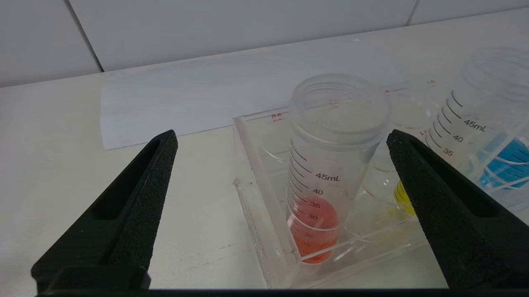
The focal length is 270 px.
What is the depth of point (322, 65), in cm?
30.3
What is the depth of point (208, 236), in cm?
18.1
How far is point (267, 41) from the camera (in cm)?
32.9
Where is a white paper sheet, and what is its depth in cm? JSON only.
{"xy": [184, 96], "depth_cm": 26.3}
